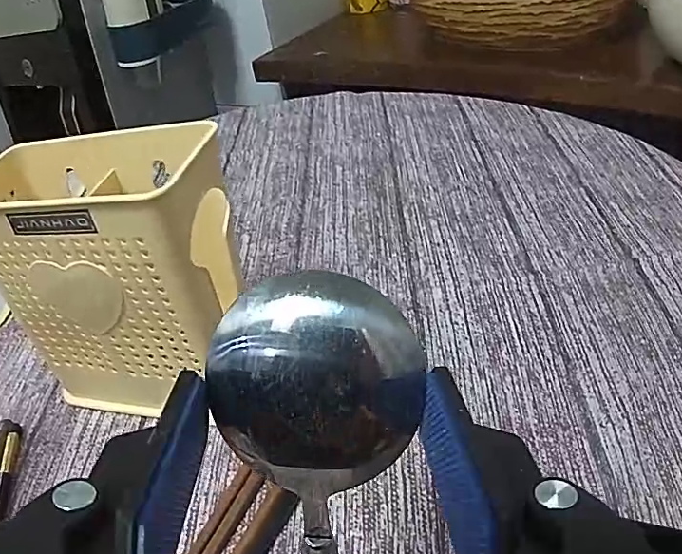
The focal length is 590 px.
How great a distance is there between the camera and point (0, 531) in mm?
69

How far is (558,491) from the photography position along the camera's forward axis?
7.7 cm

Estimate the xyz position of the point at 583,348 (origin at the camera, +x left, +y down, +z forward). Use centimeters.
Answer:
(-14.5, 4.4, 32.8)

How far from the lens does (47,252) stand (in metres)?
0.257

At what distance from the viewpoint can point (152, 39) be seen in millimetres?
798

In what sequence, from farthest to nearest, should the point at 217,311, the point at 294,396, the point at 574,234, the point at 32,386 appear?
the point at 574,234
the point at 32,386
the point at 217,311
the point at 294,396

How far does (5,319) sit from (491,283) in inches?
15.06

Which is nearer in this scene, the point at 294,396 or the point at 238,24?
the point at 294,396

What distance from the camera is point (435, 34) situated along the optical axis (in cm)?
86.3

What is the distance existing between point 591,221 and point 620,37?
1.673 ft

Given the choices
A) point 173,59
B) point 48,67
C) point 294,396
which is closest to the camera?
point 294,396

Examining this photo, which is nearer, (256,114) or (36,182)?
(36,182)

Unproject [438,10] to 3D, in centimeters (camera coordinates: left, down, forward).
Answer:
(-14.0, -37.1, 75.5)

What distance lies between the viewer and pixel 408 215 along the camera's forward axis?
467 mm

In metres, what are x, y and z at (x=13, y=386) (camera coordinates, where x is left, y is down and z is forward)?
(0.230, 0.081, 0.364)

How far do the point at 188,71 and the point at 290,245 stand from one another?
672mm

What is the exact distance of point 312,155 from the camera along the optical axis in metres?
0.574

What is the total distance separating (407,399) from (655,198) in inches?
16.24

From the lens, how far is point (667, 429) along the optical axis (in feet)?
0.890

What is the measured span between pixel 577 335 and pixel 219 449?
0.721 ft

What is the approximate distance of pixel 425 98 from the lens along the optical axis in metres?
0.647

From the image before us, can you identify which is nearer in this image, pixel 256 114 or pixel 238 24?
pixel 256 114

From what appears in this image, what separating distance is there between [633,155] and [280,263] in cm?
33.9
